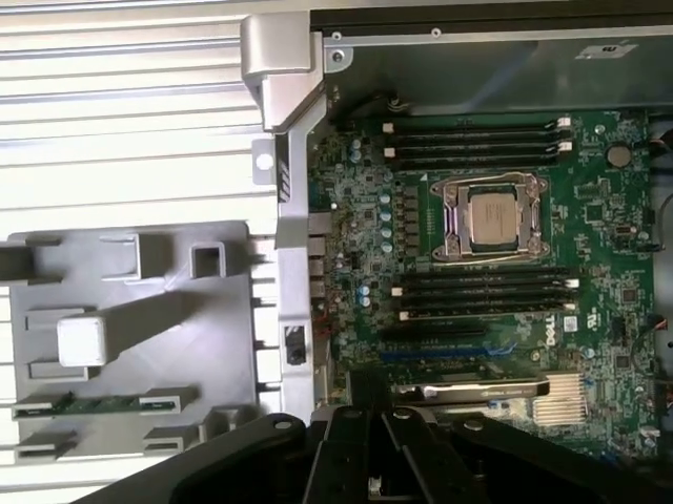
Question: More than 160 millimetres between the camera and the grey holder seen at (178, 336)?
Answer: yes

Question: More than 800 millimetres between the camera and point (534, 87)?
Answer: no

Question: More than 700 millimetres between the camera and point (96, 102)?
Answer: no

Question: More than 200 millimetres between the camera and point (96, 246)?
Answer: yes

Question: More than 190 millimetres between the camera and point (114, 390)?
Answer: yes

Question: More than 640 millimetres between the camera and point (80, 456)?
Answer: no

